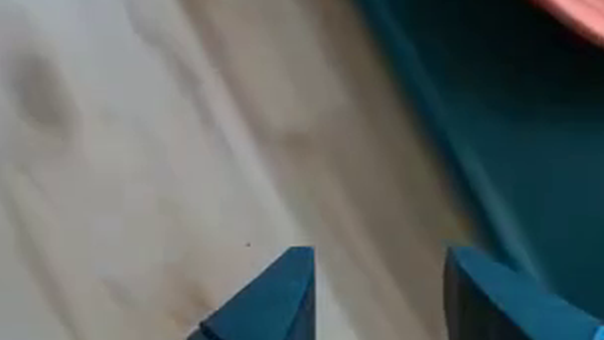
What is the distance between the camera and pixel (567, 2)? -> 24.7 centimeters
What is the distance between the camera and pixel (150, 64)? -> 25.9 centimeters
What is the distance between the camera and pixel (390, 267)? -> 26.0 centimeters
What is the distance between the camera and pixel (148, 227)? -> 25.0 centimeters
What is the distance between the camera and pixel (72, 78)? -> 25.4 centimeters
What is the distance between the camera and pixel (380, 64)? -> 27.1 centimeters
